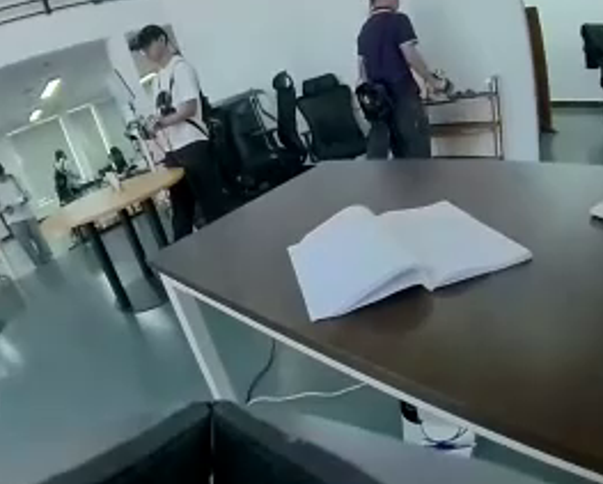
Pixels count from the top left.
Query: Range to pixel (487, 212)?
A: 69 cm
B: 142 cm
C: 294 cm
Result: A: 69 cm
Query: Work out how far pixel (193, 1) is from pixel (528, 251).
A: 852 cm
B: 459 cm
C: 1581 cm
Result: B: 459 cm
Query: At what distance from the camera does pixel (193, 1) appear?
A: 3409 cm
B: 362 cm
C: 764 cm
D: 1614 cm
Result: B: 362 cm
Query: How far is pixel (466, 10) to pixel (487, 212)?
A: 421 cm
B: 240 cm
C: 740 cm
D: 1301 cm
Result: B: 240 cm
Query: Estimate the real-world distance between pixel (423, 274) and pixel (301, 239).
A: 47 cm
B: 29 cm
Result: B: 29 cm
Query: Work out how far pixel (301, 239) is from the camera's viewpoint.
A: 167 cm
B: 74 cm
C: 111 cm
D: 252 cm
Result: B: 74 cm
